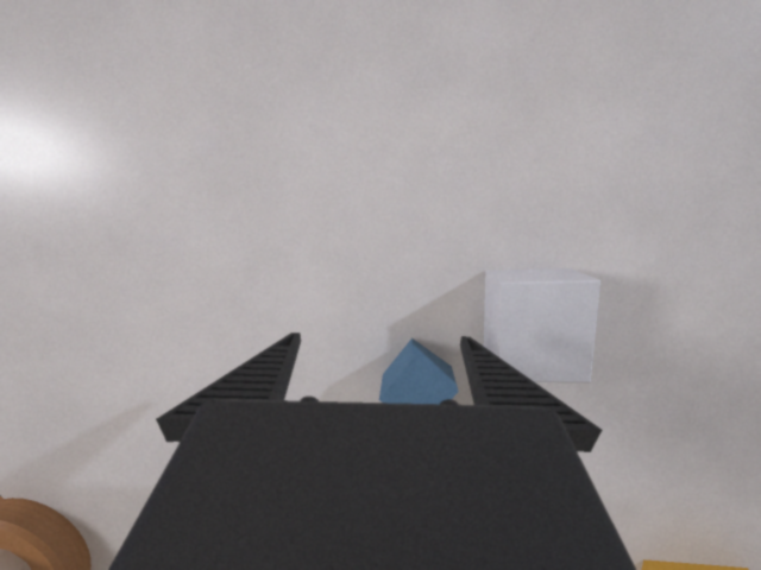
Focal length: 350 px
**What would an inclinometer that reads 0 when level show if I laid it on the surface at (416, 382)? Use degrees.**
0

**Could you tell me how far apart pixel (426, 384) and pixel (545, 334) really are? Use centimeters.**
6.0

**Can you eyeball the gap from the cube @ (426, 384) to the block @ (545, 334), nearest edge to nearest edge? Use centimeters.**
1.8

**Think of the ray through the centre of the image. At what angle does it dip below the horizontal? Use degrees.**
77

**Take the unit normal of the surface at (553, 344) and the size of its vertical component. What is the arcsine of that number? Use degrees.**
90

